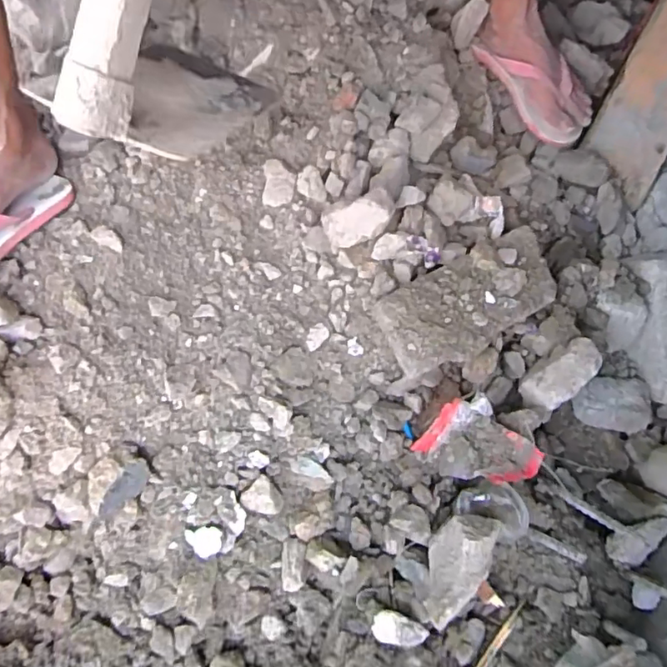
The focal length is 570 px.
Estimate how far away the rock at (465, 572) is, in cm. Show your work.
Edge pixels: (469, 514), (440, 630)
Physical span ~ 12.8 cm
Apparent span = sqrt((469 - 440)**2 + (630 - 514)**2) = 120 px
Depth = focal length * physical span / apparent span = 570 * 12.8 / 120 = 60.8 cm
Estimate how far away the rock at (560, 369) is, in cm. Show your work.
Edge pixels: (524, 403), (598, 349)
Physical span ~ 11.0 cm
Apparent span = sqrt((598 - 524)**2 + (403 - 349)**2) = 92 px
Depth = focal length * physical span / apparent span = 570 * 11.0 / 92 = 68.2 cm
